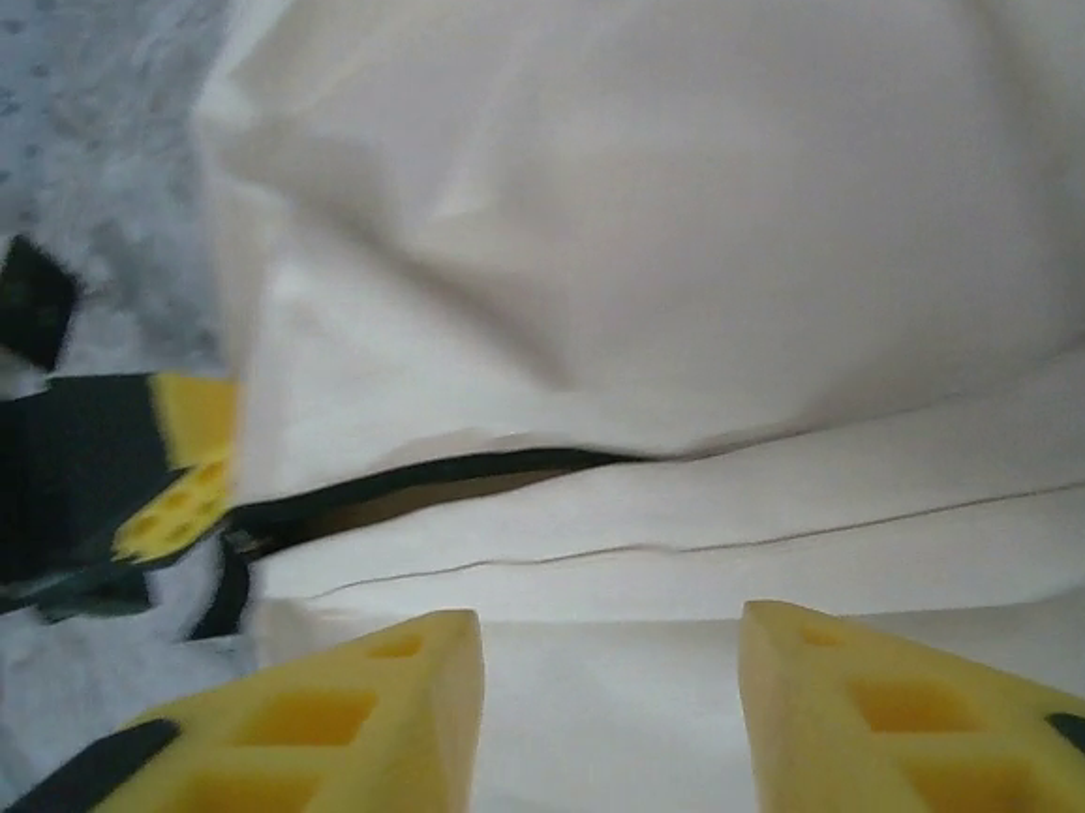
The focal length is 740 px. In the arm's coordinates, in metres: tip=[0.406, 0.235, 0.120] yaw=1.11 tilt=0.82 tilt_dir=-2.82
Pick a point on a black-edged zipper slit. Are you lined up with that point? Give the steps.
Black-edged zipper slit: pixel (432, 475)
Where the gripper would land if it went straight down: (801, 569)
Offset right in the picture ≈ -0.081 m
Offset up in the picture ≈ 0.018 m
Picture right, in the arm's axes = (cos(yaw), sin(yaw)) = (cos(1.11), sin(1.11)) = (0.445, 0.896)
Picture up, in the arm's axes = (-sin(yaw), cos(yaw)) = (-0.896, 0.445)
Move = offset right * picture right + offset up * picture up = -0.081 * (0.445, 0.896) + 0.018 * (-0.896, 0.445) = (-0.052, -0.065) m
Target = tip + move = (0.406, 0.235) + (-0.052, -0.065) = (0.354, 0.170) m
Distance to move = sqrt((-0.052)^2 + (-0.065)^2) = 0.083 m
Lined up (within 0.02 m)? 0.083 >= 0.02, so no
